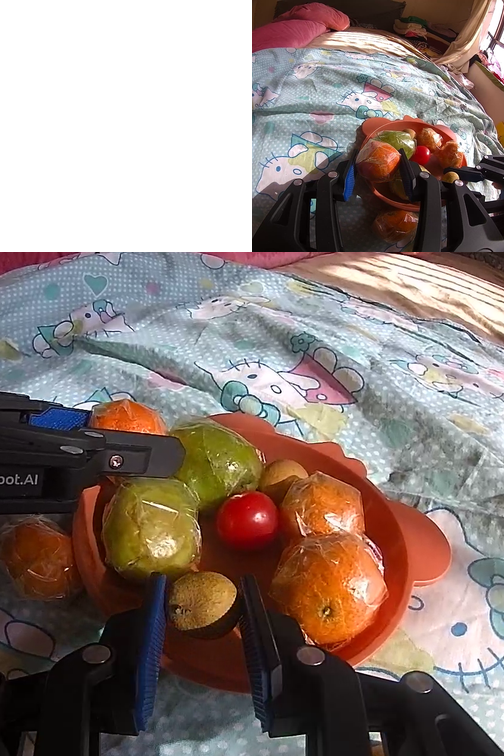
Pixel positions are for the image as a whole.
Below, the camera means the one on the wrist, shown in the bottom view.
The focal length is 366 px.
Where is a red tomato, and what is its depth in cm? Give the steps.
Position in the image: (246, 519)
Endpoints: (215, 521), (279, 521)
Size in pixels = 279 - 215 = 64 px
True size ≈ 2.7 cm
Depth = focal length · true size / size in pixels = 366 · 2.7 / 64 = 15.4 cm
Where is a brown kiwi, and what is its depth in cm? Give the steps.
Position in the image: (200, 603)
Endpoints: (168, 604), (234, 604)
Size in pixels = 234 - 168 = 66 px
True size ≈ 2.0 cm
Depth = focal length · true size / size in pixels = 366 · 2.0 / 66 = 11.1 cm
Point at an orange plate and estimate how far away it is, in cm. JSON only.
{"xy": [397, 543], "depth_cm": 13.3}
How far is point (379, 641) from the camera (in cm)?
10.0
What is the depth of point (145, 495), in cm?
13.8
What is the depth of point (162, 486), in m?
0.145
